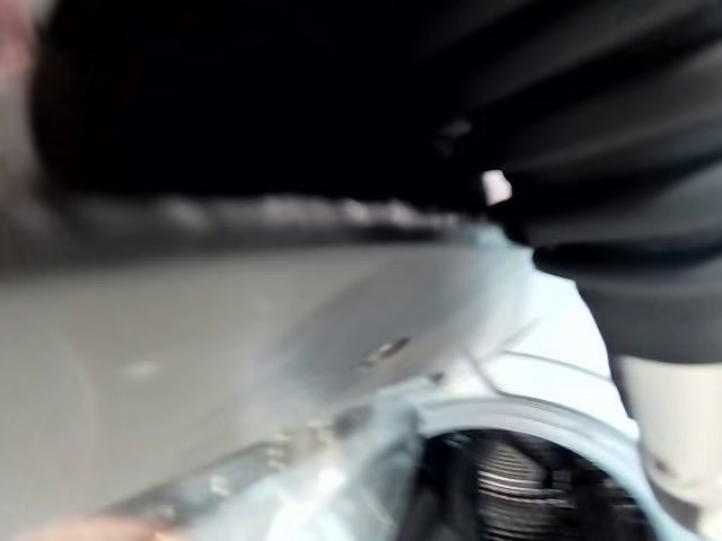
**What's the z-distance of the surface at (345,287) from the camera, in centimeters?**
10.5

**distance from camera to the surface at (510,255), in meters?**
0.129

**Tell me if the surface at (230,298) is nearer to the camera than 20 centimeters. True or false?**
True

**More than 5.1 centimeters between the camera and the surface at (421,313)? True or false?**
True

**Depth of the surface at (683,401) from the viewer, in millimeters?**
75

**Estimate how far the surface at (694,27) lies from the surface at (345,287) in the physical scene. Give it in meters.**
0.095

